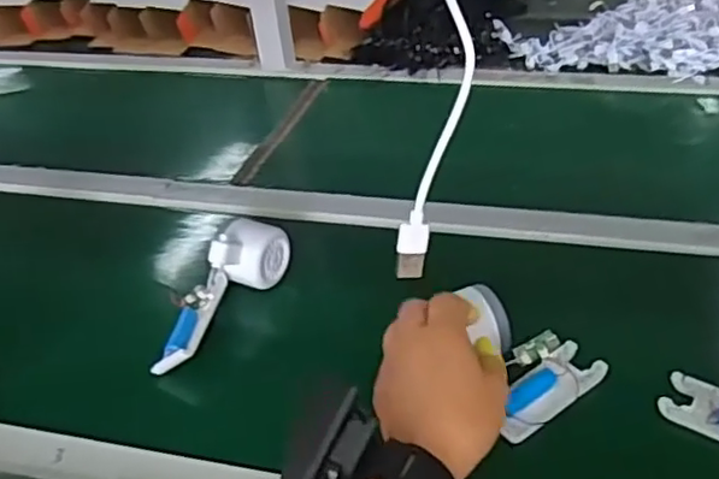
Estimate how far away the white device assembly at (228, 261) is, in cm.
62.9
